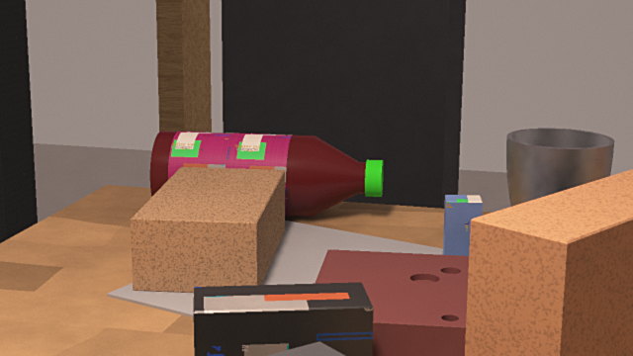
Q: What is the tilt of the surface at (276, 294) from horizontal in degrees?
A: 0
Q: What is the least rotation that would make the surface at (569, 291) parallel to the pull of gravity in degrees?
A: 0
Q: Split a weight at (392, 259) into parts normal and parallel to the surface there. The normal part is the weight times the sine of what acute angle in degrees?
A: 90
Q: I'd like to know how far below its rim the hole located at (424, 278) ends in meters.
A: 0.004
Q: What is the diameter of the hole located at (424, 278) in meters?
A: 0.018
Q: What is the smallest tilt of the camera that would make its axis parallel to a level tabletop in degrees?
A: 14
